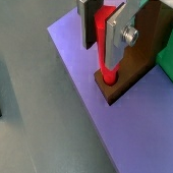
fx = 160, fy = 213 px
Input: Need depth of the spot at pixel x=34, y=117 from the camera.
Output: 25.7 cm
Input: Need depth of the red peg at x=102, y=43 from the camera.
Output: 14.0 cm
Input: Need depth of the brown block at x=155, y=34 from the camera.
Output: 15.4 cm
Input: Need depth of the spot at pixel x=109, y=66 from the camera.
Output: 14.3 cm
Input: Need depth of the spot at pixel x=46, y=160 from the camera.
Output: 23.2 cm
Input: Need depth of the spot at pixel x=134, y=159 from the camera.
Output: 16.4 cm
